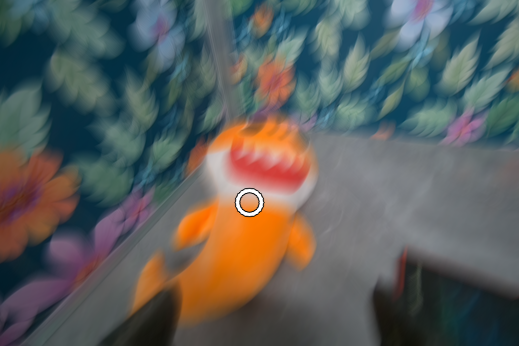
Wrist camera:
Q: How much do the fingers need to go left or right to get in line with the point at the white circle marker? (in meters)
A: Left: 0.029 metres.
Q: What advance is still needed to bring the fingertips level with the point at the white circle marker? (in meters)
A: 0.088 metres.
